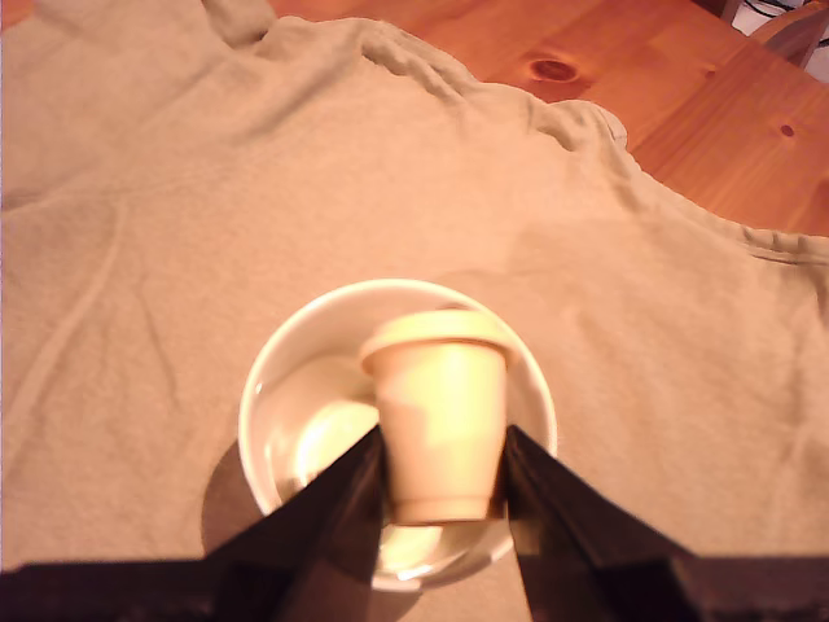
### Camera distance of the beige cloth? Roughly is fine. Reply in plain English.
Approximately 266 mm.

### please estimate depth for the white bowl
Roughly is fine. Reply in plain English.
It's roughly 196 mm from the lens.

